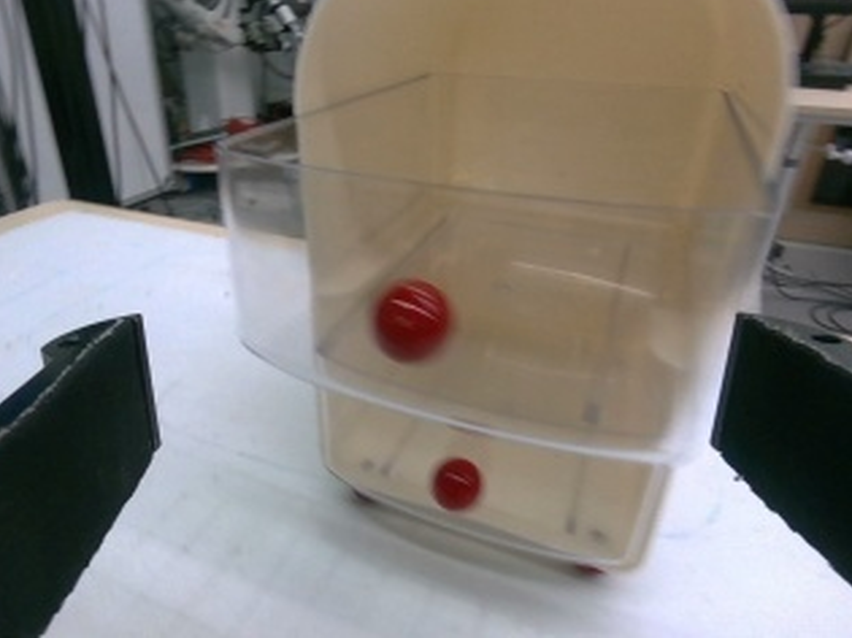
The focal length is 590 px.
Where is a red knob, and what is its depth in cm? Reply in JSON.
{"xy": [412, 320], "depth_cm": 11.8}
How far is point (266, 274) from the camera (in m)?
0.148
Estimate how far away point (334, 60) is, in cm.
18.8
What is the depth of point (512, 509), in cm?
21.1
